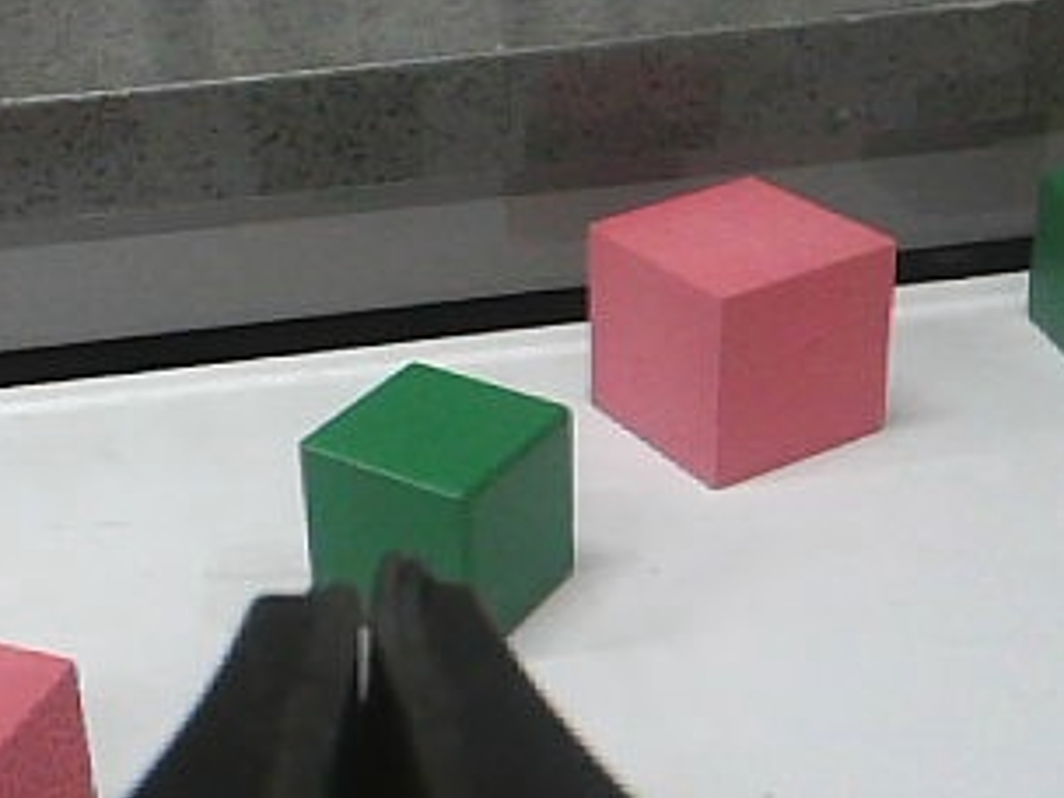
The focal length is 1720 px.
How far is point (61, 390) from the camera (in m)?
0.545
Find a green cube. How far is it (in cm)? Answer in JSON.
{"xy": [446, 470], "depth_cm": 39.9}
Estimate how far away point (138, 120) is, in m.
0.512
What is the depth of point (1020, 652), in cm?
40.1
